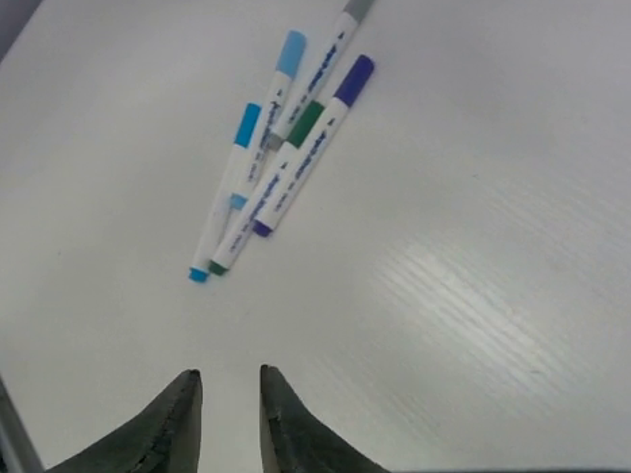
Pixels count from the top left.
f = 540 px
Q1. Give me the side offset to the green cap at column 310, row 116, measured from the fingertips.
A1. Just about 4.4 cm right.

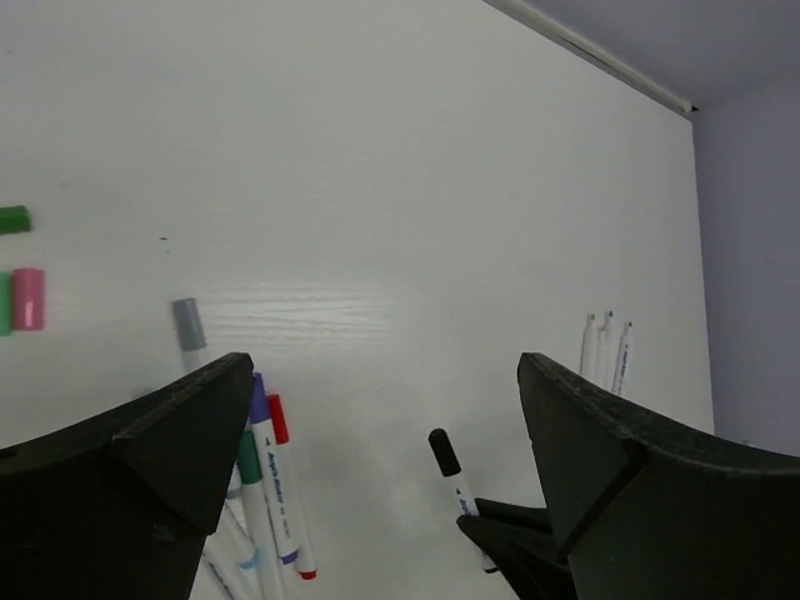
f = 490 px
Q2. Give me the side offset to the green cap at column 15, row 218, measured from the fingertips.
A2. Just about 18.1 cm left.

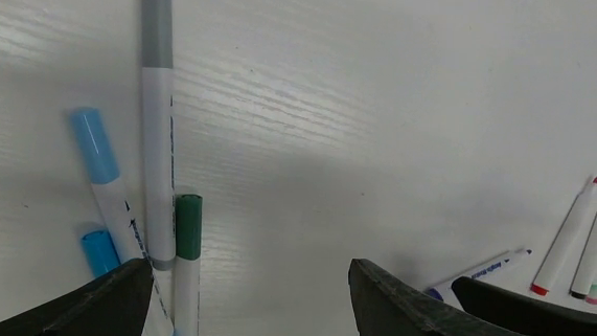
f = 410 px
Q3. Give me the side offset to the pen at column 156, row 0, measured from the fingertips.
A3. Just about 3.8 cm left.

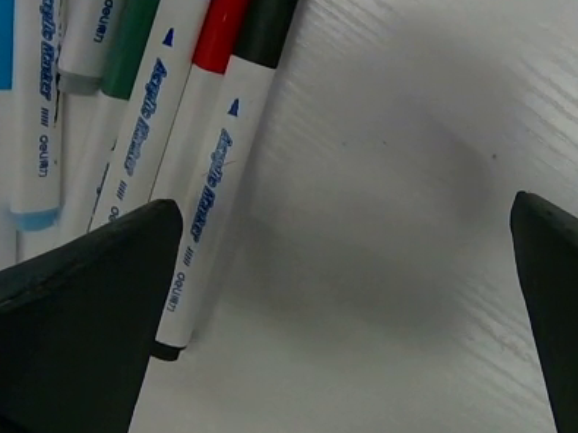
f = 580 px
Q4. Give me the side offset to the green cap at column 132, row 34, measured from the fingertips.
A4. Just about 5.7 cm left.

